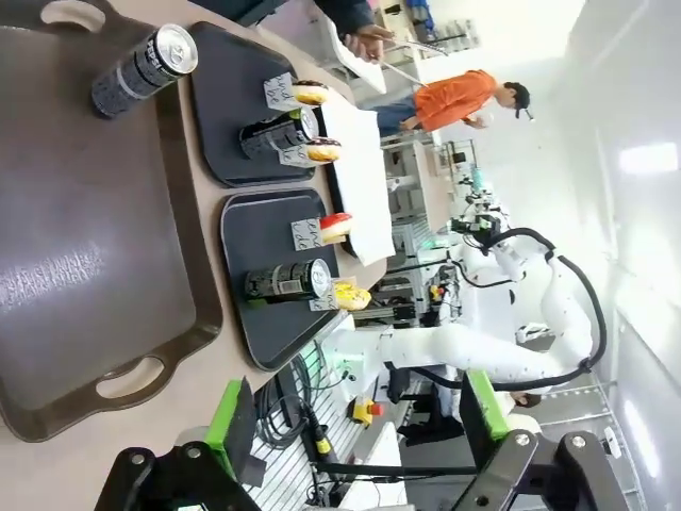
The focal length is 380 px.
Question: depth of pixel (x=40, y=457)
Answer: 0.217m

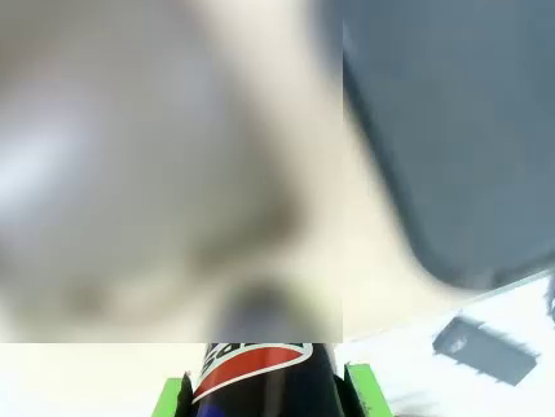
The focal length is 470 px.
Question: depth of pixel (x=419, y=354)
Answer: 0.549m

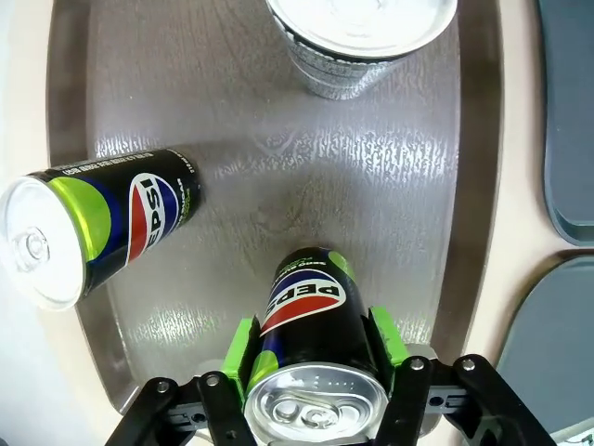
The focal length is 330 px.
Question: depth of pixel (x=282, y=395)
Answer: 0.099m

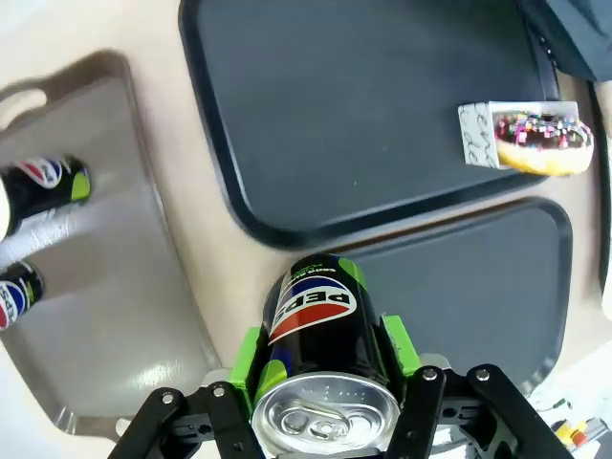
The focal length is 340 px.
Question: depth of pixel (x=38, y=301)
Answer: 0.296m

